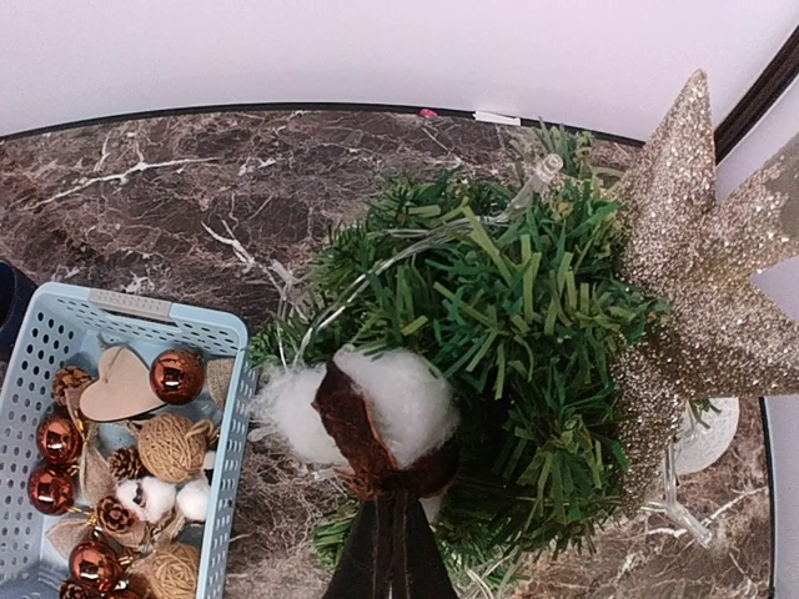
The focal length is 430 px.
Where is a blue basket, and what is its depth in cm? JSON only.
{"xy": [70, 323], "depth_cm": 32.4}
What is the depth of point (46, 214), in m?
0.40
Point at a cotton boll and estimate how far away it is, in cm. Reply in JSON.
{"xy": [415, 414], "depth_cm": 9.1}
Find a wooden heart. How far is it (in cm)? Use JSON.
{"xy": [120, 393], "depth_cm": 31.4}
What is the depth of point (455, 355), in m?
0.09
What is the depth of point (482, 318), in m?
0.09
